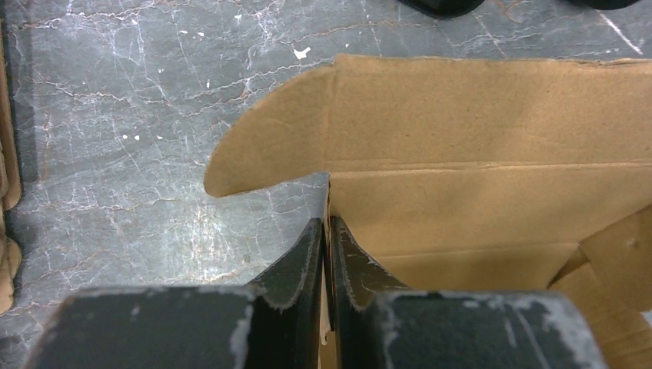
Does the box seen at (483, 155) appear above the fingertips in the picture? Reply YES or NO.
YES

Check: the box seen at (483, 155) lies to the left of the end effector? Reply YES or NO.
NO

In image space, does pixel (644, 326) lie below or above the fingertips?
below

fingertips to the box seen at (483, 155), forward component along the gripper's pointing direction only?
2.2 cm

